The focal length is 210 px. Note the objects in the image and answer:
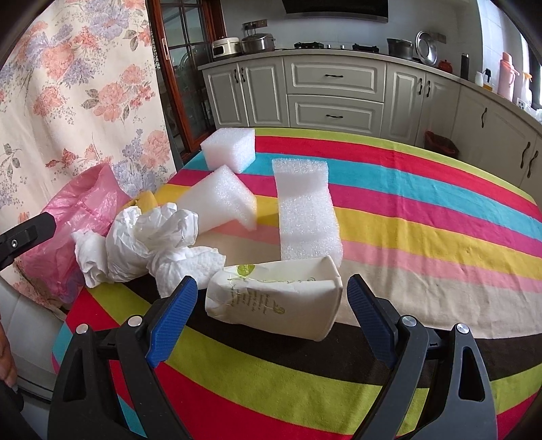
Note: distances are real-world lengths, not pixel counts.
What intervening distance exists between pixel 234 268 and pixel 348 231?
12.2 centimetres

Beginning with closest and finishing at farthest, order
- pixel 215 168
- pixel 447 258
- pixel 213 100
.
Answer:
pixel 447 258 → pixel 215 168 → pixel 213 100

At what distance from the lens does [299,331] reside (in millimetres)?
125

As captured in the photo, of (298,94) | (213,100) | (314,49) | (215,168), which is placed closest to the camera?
(215,168)

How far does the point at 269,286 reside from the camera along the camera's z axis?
12.3 centimetres

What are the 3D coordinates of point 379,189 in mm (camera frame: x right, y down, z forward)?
(139, -44, 244)

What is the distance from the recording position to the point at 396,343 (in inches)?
2.39

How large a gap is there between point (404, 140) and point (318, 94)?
74.8 centimetres

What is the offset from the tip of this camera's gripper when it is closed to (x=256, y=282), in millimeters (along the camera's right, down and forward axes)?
(-11, 0, -2)

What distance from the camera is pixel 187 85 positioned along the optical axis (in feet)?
5.203

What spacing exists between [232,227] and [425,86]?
5.248 feet

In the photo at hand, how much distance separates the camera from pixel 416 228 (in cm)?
19.4

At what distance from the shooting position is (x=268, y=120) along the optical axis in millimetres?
1627

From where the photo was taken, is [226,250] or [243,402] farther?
[226,250]

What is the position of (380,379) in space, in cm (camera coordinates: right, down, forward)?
(8.0, 11.5, 10.7)

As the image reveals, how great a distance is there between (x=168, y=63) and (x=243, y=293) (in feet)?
6.446

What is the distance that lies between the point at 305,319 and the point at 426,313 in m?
0.114

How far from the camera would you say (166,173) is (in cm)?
61.4

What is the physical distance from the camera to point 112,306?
0.566 feet

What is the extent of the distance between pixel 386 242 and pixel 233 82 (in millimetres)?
1794

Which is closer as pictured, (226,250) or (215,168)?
(226,250)

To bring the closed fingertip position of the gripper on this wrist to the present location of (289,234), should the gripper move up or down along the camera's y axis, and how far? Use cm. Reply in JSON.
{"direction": "up", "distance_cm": 2.8}

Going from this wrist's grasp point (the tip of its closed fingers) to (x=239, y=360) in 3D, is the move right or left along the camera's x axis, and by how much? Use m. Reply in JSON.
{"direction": "left", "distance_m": 0.026}

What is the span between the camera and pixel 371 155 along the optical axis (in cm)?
30.2

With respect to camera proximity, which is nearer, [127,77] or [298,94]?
[127,77]

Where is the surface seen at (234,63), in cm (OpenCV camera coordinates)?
(-30.7, -130.2, 131.1)

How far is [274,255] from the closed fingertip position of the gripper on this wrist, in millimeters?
69
